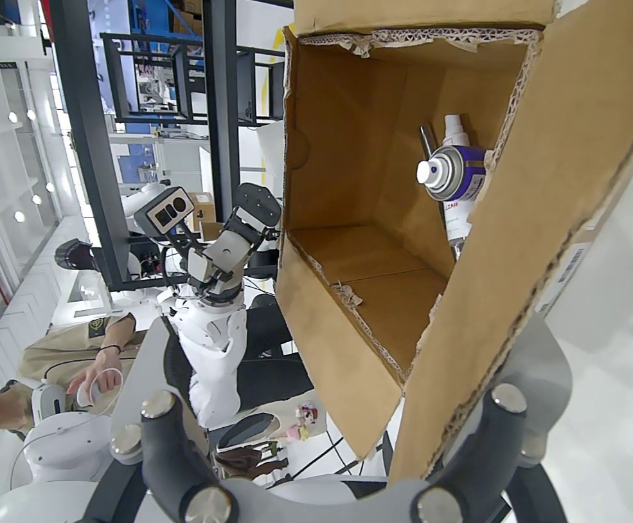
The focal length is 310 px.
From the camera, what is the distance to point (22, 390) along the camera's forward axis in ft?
2.75

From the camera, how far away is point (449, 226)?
0.33m

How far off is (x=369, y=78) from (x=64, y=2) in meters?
0.62

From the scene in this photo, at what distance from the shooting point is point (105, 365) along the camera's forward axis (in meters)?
0.90

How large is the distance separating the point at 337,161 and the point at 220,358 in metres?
0.37

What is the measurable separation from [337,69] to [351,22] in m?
0.14

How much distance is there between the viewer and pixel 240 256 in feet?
1.28

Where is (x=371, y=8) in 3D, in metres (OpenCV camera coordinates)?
(0.037, -0.176, 0.216)

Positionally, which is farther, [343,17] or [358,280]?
[358,280]

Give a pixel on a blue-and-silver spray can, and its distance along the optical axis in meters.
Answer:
(452,172), 0.249 meters

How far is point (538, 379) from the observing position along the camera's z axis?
6.9 centimetres

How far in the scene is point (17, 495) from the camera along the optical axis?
379 millimetres

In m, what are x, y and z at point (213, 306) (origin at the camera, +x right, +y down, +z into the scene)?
(-0.148, 0.068, 0.442)

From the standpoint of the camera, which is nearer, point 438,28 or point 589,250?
point 438,28

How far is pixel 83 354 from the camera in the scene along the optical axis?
96.1 centimetres

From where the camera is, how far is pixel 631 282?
0.700 feet

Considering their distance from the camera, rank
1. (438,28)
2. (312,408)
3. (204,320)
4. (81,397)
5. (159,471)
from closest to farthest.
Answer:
(159,471)
(438,28)
(204,320)
(81,397)
(312,408)

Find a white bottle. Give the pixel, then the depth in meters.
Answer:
[457,128], 0.329 meters

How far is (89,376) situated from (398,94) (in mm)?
1038
